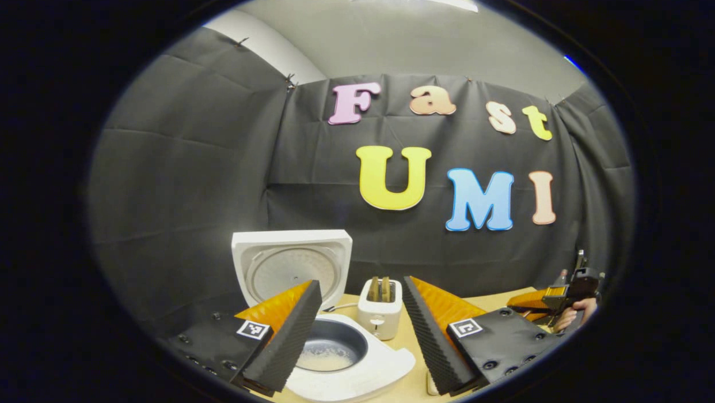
Prompt: Find the depth of the white toaster seen at (380, 306). In mm, please. Just the number.
Response: 459

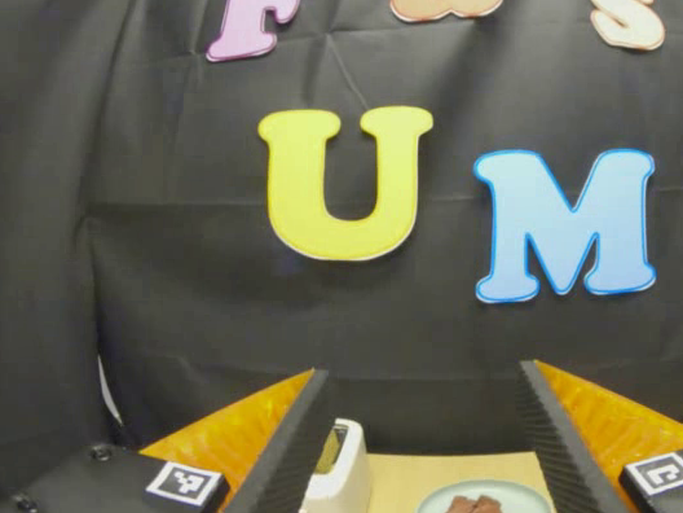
Prompt: Find the depth of point (216, 228). In mm, please. Just the number.
Response: 859

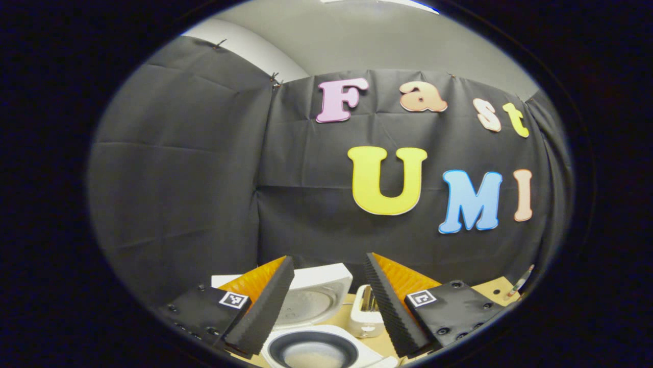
Prompt: Find the depth of point (306, 296). In mm, please. Just the number.
Response: 238

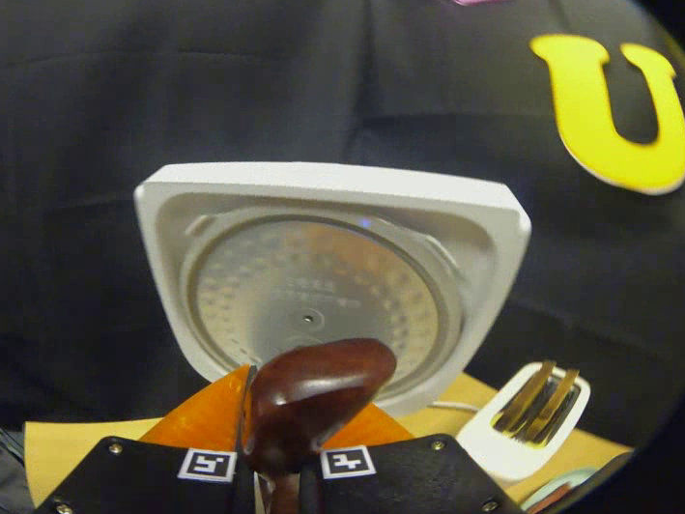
Prompt: Find the depth of point (280, 148). In mm, please. Just the number.
Response: 656

